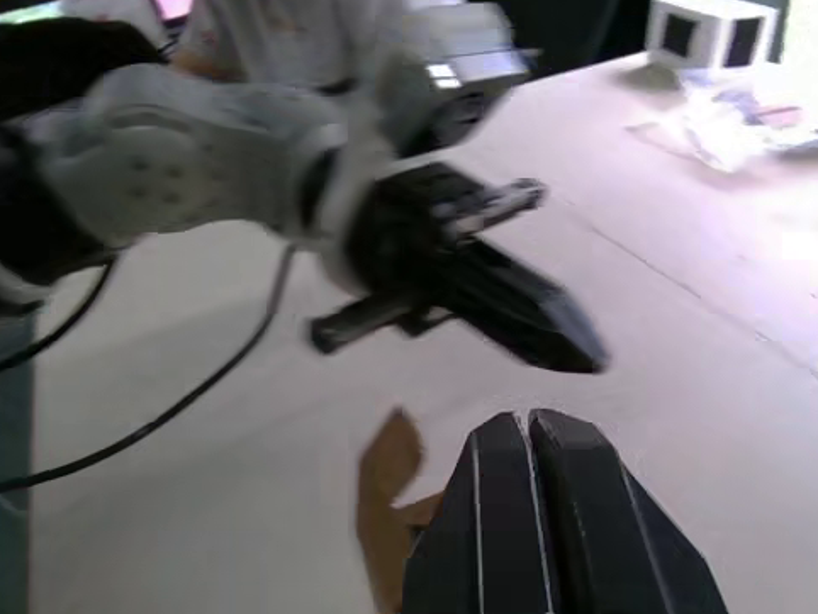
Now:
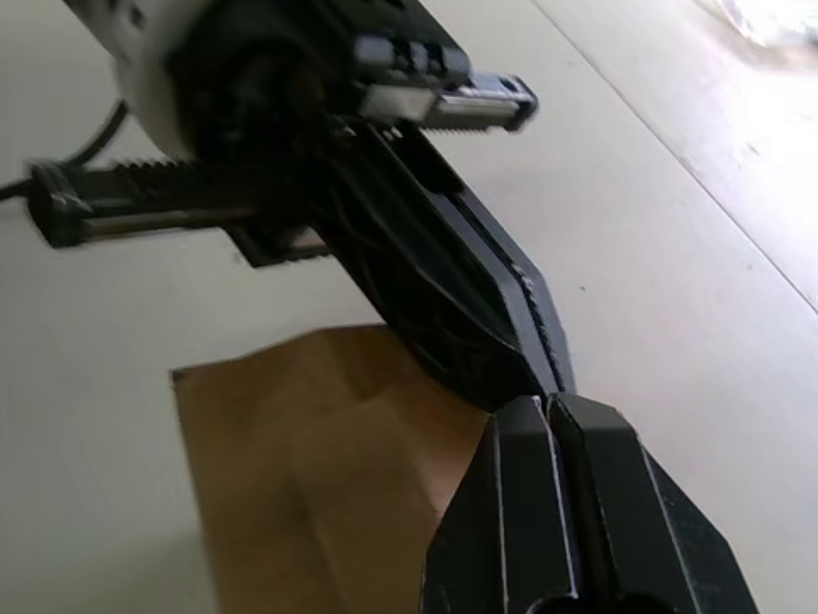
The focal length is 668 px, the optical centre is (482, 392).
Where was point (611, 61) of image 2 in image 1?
[610, 223]
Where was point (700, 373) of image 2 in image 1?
[728, 452]
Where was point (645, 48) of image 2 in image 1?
[635, 204]
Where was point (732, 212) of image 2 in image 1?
[732, 316]
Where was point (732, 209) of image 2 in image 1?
[732, 313]
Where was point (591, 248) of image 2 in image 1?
[621, 376]
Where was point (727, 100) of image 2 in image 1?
[711, 226]
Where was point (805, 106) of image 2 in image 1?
[779, 210]
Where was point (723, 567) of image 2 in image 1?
on the gripper
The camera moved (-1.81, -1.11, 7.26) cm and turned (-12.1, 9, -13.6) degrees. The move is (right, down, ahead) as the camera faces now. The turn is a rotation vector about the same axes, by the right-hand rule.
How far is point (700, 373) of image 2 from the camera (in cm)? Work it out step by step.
In image 1: (728, 452)
Lens distortion: small
With the camera's turn undone = (728, 452) rotated by (12.1, -9, 13.6) degrees = (611, 354)
Shift in x = 611 - 700 = -89 px
Pixels from centre = 611 - 482 = 129 px
Depth = (focal length * move right - pixels from centre * move ahead) / shift = (668 * (-1.81) - 129 * 7.26) / (-89) = (-1209.08 - 936.54) / (-89) = -2145.62 / (-89) = 24.1 cm
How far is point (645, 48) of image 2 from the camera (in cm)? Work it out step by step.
In image 1: (635, 204)
Lens distortion: small
With the camera's turn undone = (635, 204) rotated by (12.1, -9, 13.6) degrees = (595, 82)
Shift in x = 595 - 645 = -50 px
Pixels from centre = 595 - 482 = 113 px
Depth = (focal length * move right - pixels from centre * move ahead) / shift = (668 * (-1.81) - 113 * 7.26) / (-50) = (-1209.08 - 820.38) / (-50) = -2029.46 / (-50) = 40.6 cm
